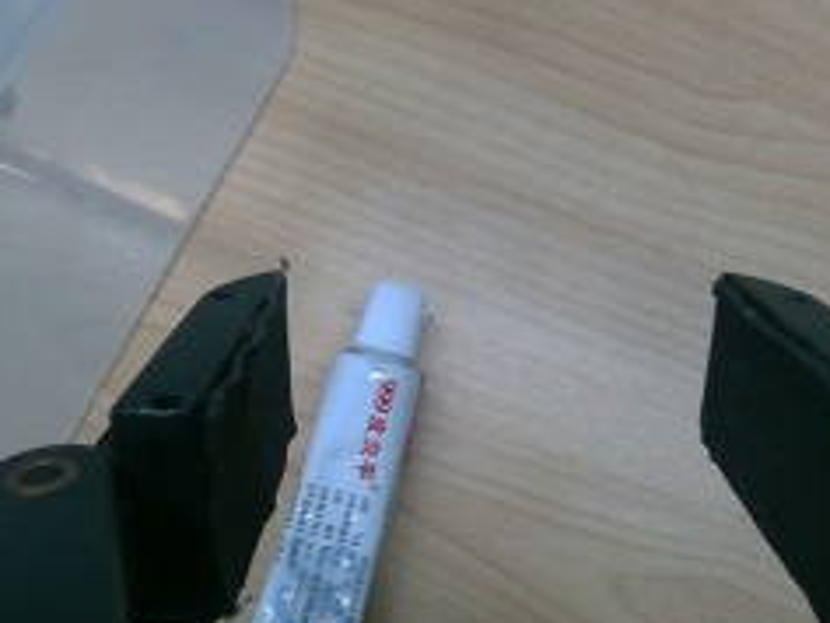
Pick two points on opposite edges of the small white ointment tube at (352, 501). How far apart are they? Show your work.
Real size ≈ 1.9 cm
Endpoints: (301, 484), (387, 513)
Apparent size = sqrt((387 - 301)^2 + (513 - 484)^2) = 91 px
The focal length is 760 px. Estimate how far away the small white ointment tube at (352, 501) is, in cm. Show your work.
Distance from the camera = focal length * real size / apparent size = 760 * 1.9 / 91 = 15.9 cm
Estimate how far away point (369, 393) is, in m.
0.163
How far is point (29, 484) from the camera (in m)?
0.066
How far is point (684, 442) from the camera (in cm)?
18.1
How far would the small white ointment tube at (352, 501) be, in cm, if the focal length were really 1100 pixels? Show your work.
Distance from the camera = focal length * real size / apparent size = 1100 * 1.9 / 91 = 23.0 cm
